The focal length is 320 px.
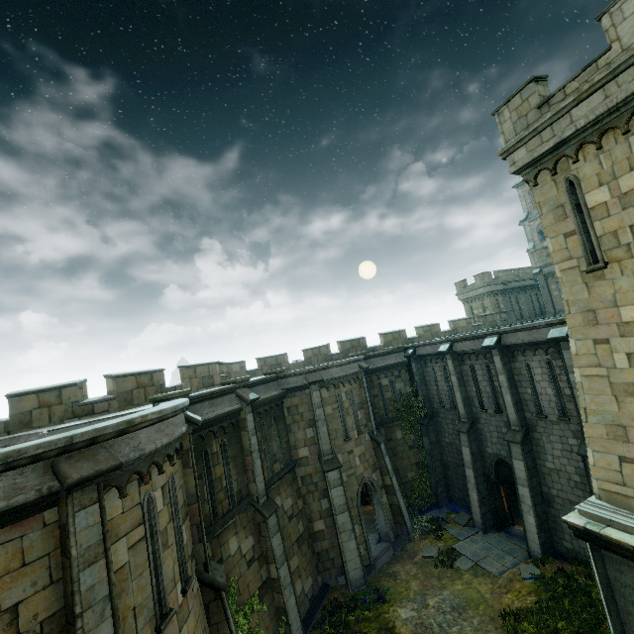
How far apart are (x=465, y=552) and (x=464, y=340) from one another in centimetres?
1055

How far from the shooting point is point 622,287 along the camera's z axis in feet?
25.0

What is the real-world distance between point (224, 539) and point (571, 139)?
16.1m

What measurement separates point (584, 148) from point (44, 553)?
13893 millimetres

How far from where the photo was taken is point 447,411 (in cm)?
1986

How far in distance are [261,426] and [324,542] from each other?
6786 millimetres

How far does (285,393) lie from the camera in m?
16.5

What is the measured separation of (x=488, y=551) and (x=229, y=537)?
41.6 feet

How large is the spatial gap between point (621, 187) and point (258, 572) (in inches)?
647

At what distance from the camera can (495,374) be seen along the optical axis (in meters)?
16.2

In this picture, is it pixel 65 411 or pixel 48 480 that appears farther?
pixel 65 411

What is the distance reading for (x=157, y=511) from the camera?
694 centimetres

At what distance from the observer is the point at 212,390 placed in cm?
1209

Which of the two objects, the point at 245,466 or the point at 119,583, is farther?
the point at 245,466

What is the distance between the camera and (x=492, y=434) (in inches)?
663

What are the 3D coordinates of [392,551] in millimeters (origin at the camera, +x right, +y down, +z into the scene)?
(4090, 12645, 17109)

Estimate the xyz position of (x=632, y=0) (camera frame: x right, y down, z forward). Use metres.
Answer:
(6.59, -6.61, 6.62)

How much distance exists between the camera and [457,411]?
1908 centimetres

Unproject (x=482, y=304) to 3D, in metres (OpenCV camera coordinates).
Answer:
(17.55, -1.31, 33.53)

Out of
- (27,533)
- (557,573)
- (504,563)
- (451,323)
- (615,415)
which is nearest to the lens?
(27,533)

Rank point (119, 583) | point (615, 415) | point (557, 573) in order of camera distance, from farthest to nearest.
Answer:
point (557, 573) > point (615, 415) > point (119, 583)

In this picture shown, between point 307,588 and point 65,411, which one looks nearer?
point 65,411

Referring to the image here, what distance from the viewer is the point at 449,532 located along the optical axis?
57.1 ft
